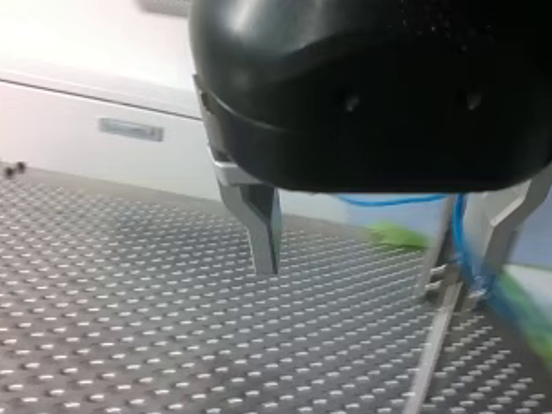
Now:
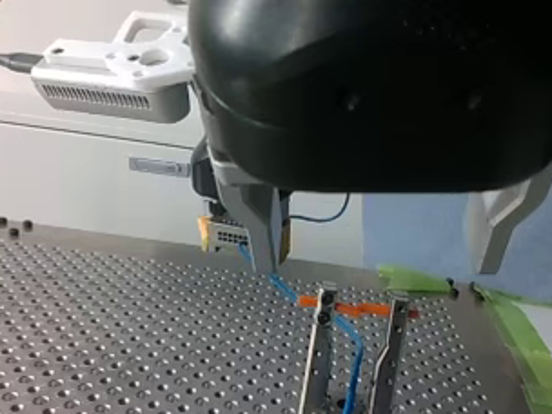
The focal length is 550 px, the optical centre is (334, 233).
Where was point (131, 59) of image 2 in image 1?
out of view
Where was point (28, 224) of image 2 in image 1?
[20, 166]
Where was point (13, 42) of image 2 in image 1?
out of view
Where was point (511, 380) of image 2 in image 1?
[508, 316]
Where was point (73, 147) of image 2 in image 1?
[37, 104]
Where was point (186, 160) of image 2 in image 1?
[159, 124]
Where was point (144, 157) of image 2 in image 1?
[113, 118]
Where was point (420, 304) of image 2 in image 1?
[414, 256]
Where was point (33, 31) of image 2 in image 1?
out of view
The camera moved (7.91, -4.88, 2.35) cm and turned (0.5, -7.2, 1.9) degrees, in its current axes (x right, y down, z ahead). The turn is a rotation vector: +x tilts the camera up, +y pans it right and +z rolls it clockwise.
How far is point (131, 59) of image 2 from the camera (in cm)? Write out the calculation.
Same point in image 1: out of view, so can't triangulate
Depth ≈ 27.5 cm
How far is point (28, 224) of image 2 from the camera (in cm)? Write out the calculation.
Same point in image 1: (20, 166)
Lens distortion: small
With the camera's turn undone = (20, 166) rotated by (-0.5, 7.2, -1.9) degrees = (104, 183)
Parallax in x = 104 − 28 = 76 px
Pixels from centre = 104 − 334 = -230 px
Depth = (focal length × move right − pixels from centre × move ahead) / parallax = (550 × 7.91 − (-230) × 2.35) / 76 = (4350.5 − (-540.5)) / 76 = 4891 / 76 = 64.4 cm
